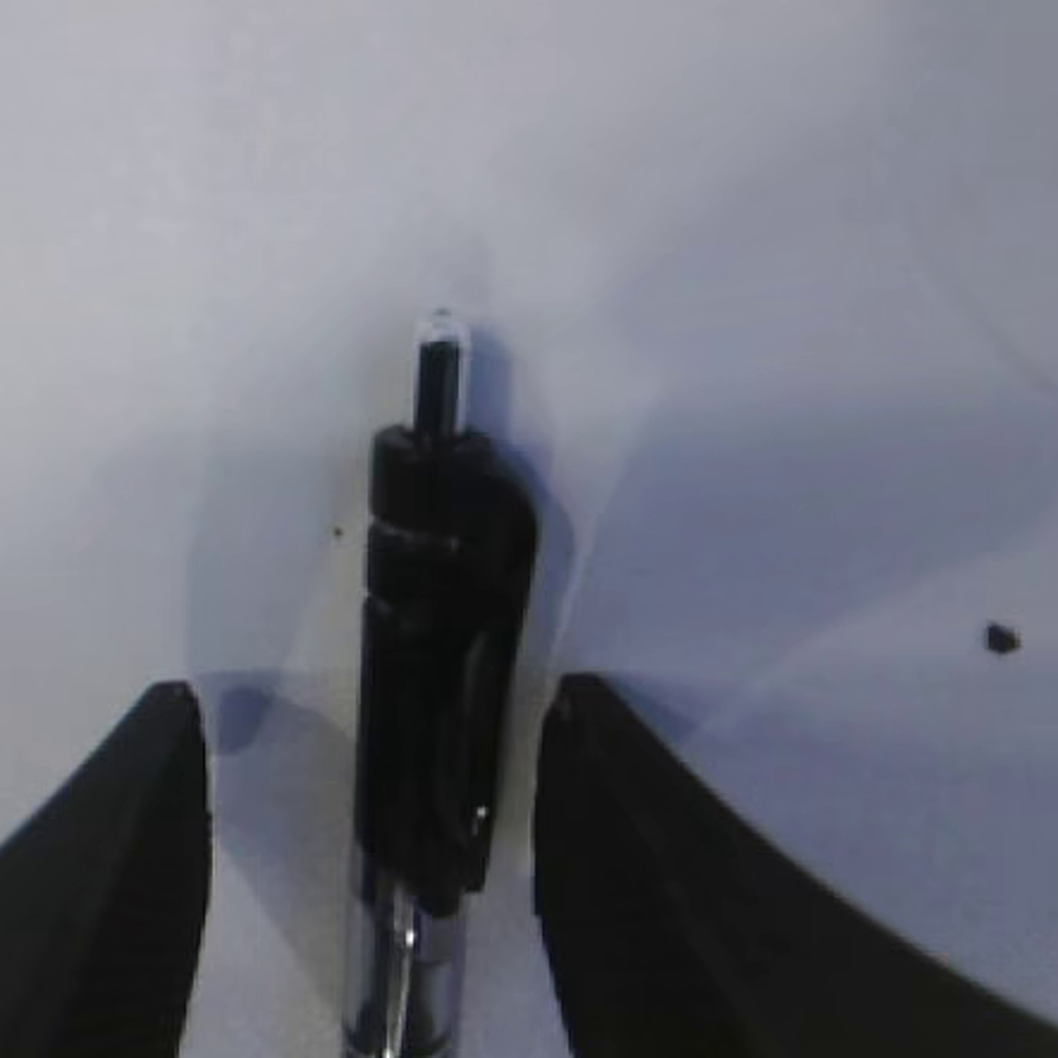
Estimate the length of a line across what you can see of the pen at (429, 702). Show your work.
Physical size ≈ 1.5 cm
Endpoints: (360, 699), (508, 706)
Size in pixels = sqrt((508 - 360)^2 + (706 - 699)^2) = 148 px
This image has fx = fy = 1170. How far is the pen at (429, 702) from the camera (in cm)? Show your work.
Distance from the camera = focal length * physical size / size in pixels = 1170 * 1.5 / 148 = 11.9 cm
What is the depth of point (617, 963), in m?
0.091
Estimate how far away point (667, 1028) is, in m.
0.077
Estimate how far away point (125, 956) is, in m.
0.083
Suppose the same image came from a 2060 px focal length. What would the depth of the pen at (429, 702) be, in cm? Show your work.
Distance from the camera = focal length * physical size / size in pixels = 2060 * 1.5 / 148 = 20.9 cm
